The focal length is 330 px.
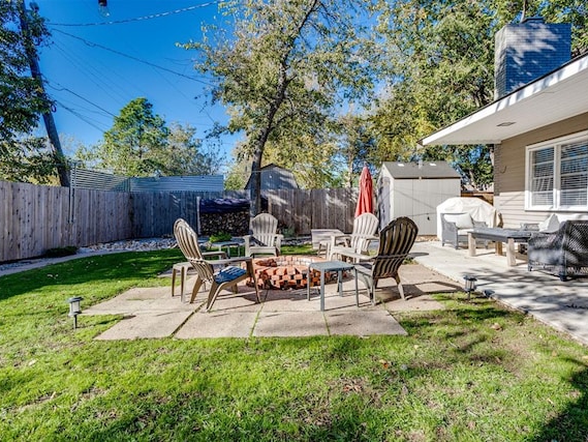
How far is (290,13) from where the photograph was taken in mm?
9040

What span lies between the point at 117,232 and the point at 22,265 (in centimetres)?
500

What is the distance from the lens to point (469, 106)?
12.2 m

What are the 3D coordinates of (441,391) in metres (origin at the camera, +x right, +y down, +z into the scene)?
(0.87, 1.01, 1.92)

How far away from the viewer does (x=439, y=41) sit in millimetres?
11598

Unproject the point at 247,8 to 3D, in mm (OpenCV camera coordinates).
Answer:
(-1271, -5828, 9135)

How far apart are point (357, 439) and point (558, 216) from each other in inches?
256

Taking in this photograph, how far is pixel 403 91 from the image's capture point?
14710mm

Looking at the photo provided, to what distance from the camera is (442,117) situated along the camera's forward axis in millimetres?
12787

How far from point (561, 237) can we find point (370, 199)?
13.5ft

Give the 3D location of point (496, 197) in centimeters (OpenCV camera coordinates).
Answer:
(505, -59, 805)

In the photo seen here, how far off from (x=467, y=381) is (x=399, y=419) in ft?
2.05

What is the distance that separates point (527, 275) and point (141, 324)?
199 inches

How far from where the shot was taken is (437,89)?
12.1 m

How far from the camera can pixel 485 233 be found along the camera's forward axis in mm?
5783

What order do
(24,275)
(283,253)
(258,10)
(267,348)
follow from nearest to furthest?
(267,348), (24,275), (283,253), (258,10)

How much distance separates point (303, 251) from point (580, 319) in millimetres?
5523

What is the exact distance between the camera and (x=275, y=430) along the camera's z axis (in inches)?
64.9

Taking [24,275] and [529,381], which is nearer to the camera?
[529,381]

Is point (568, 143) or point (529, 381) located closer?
point (529, 381)

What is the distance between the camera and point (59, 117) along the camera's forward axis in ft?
38.4

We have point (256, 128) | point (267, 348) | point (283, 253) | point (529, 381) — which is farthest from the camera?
point (256, 128)

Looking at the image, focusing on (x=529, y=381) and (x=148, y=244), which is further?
(x=148, y=244)
